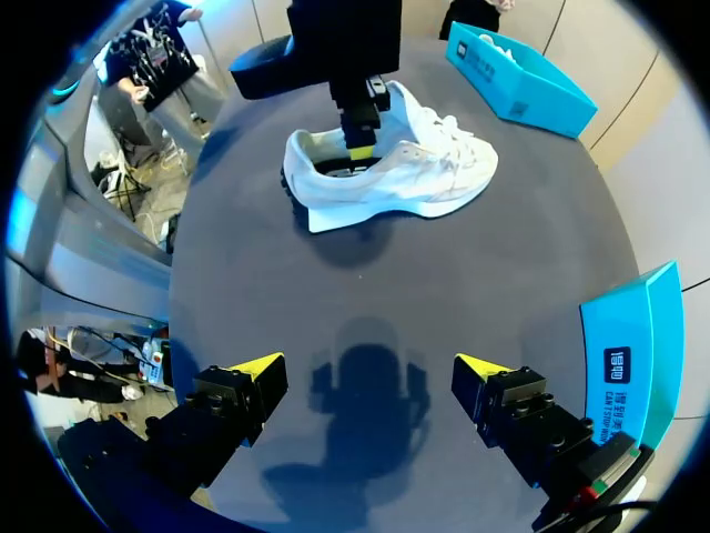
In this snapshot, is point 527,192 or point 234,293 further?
point 527,192

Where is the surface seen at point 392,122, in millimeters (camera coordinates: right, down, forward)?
(25, -177, 234)

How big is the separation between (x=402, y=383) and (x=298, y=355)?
122 millimetres

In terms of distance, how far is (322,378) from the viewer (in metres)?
0.243

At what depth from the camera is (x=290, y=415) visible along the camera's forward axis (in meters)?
0.229

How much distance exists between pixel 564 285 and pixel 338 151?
379mm

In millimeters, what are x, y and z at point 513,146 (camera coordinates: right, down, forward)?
(281, -250, 348)

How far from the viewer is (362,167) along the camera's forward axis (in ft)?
0.879

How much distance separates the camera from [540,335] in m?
0.253

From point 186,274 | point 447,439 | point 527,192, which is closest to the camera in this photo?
point 447,439

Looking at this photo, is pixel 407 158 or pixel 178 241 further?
pixel 178 241

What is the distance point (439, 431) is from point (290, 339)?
0.212 metres

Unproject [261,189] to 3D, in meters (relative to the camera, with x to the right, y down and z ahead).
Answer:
(-0.167, -0.128, 0.313)

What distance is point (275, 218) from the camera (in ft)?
0.978

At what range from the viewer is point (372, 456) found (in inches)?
8.47

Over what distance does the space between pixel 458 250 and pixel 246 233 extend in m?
0.289

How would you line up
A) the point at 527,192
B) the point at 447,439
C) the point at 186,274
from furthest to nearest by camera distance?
the point at 527,192
the point at 186,274
the point at 447,439

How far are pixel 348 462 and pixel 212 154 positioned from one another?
1.845 feet

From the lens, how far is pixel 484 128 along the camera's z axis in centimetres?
35.8

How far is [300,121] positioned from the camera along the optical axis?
0.357 metres

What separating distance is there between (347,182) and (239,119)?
1.308 feet

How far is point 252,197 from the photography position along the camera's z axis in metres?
0.309

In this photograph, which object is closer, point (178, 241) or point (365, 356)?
point (365, 356)
